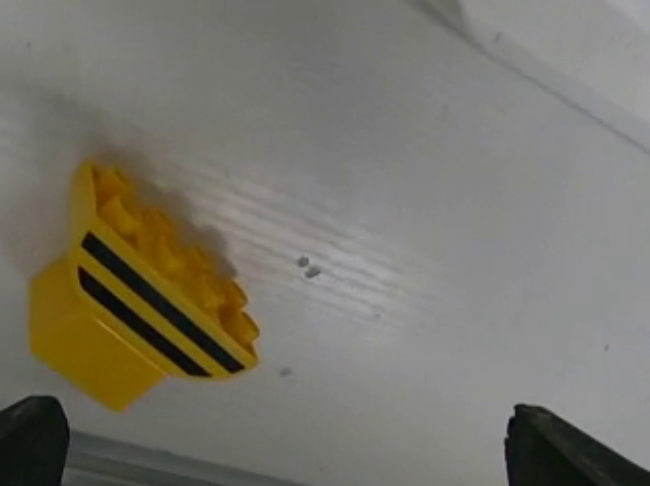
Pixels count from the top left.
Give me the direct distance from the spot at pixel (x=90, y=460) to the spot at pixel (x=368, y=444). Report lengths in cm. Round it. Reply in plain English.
A straight line from the spot at pixel (x=90, y=460) to the spot at pixel (x=368, y=444) would be 10 centimeters long.
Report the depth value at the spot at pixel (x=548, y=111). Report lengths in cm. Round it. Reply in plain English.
Relative to the camera, the spot at pixel (x=548, y=111) sits at a depth of 24 centimeters.
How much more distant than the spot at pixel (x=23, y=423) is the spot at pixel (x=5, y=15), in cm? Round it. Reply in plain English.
Measured from the camera, the spot at pixel (x=5, y=15) sits behind the spot at pixel (x=23, y=423) by 6 centimeters.
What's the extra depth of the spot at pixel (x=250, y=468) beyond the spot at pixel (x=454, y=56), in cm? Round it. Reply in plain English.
Depth-wise, the spot at pixel (x=250, y=468) exceeds the spot at pixel (x=454, y=56) by 6 centimeters.
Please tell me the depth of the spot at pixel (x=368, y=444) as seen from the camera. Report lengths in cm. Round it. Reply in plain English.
The spot at pixel (x=368, y=444) lies at roughly 29 centimeters from the camera.
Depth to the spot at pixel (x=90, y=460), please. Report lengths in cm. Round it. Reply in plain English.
The z-distance from the camera to the spot at pixel (x=90, y=460) is 26 centimeters.
